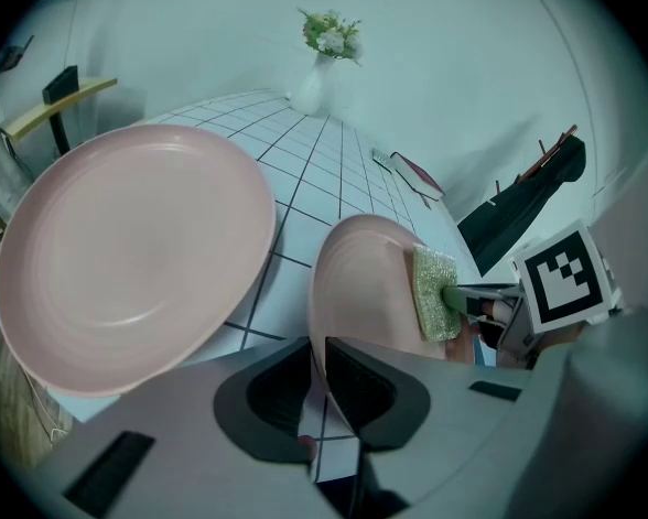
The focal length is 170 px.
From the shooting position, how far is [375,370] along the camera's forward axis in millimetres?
62

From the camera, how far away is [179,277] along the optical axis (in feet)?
0.307

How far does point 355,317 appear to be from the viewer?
154 millimetres

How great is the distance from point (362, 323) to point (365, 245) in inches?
3.61

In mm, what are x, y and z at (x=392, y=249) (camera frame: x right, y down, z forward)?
(94, -13, 217)

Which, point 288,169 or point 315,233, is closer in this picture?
point 315,233

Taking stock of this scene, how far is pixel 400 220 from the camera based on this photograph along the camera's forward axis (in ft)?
1.028

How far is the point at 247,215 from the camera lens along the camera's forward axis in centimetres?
13.5

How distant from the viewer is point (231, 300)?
90 millimetres

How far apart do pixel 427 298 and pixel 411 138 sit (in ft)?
2.909

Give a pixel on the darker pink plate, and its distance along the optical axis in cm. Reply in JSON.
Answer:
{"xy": [363, 276], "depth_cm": 17.9}

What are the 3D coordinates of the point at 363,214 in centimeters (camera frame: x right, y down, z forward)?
(4.7, -5.4, 19.1)

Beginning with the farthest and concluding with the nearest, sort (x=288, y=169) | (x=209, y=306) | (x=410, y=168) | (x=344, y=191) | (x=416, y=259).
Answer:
(x=410, y=168) > (x=344, y=191) > (x=288, y=169) > (x=416, y=259) > (x=209, y=306)

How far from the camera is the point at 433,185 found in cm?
56.2

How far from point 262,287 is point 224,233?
0.056 m

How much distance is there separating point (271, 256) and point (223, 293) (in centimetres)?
5.5

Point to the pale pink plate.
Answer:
(126, 248)

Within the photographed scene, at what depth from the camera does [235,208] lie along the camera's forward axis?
138 mm

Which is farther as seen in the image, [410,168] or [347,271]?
[410,168]
